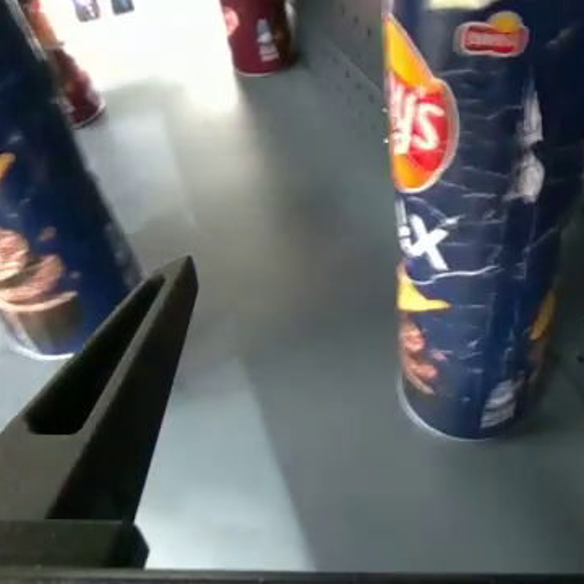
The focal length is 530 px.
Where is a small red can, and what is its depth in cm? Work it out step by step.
Pixel: (258, 33)
Opposite edges: (227, 38), (292, 38)
Size in the image = 292 - 227 = 65 px
Actual size: about 6.1 cm
Depth = focal length * actual size / size in the image = 530 * 6.1 / 65 = 49.7 cm
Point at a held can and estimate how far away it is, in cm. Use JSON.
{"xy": [12, 195], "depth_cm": 18.5}
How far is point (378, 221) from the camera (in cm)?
36.2
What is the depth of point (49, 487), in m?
0.07
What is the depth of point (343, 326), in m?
0.30
